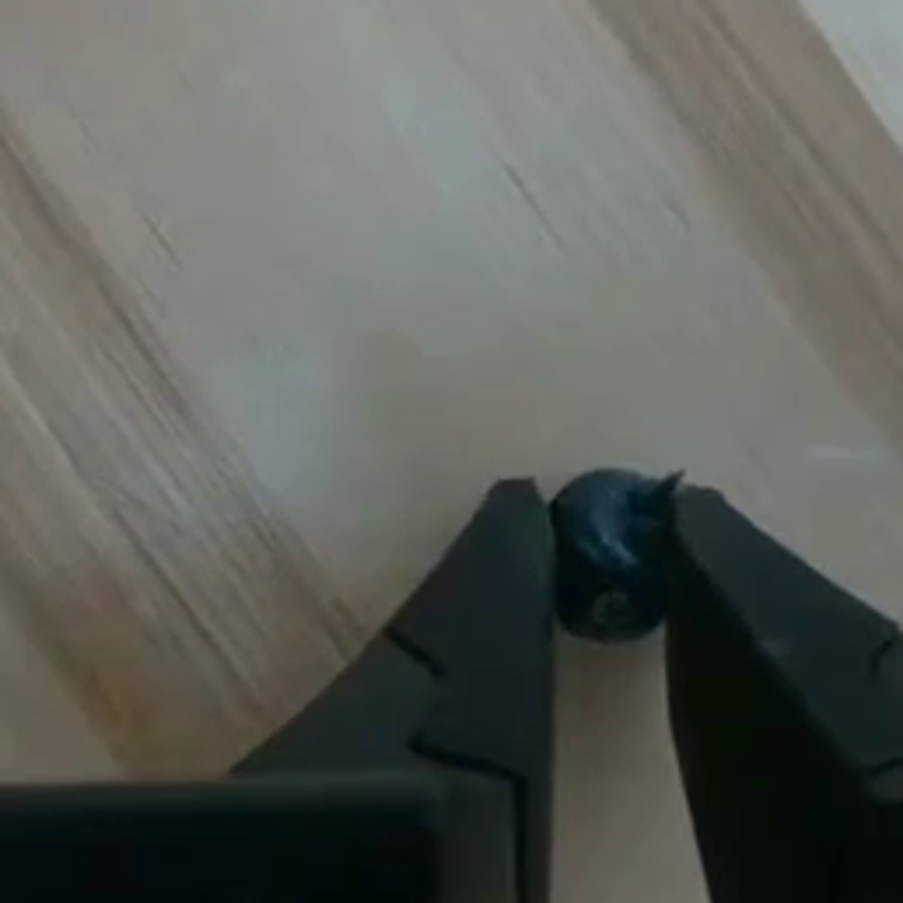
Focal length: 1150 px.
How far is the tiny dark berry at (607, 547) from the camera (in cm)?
10.3
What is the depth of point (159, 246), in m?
0.108
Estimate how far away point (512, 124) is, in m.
0.113
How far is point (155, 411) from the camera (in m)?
0.107
